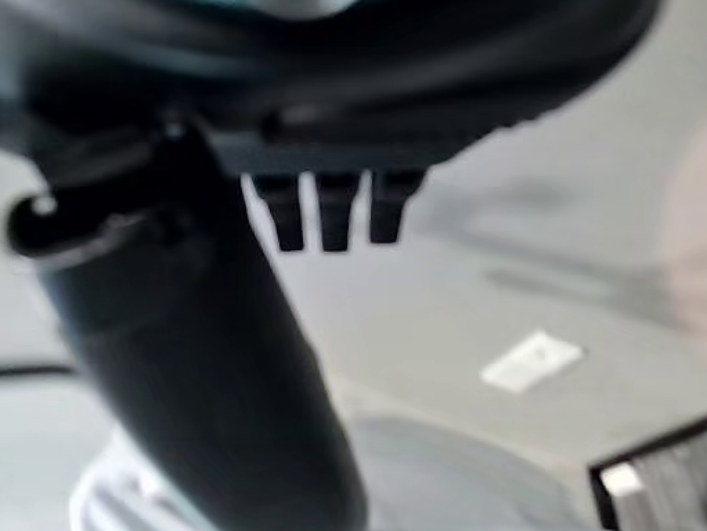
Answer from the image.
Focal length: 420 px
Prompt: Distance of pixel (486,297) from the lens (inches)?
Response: 26.6 in

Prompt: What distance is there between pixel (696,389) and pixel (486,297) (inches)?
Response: 17.6 in

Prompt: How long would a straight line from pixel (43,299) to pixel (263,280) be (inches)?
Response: 1.2 in

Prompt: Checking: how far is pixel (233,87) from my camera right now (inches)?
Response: 1.9 in

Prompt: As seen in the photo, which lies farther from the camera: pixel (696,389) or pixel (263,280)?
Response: pixel (696,389)

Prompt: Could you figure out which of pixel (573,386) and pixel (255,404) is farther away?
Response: pixel (573,386)

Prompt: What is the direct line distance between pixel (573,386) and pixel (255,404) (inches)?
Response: 35.2 in

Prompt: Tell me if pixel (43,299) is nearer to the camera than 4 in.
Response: yes

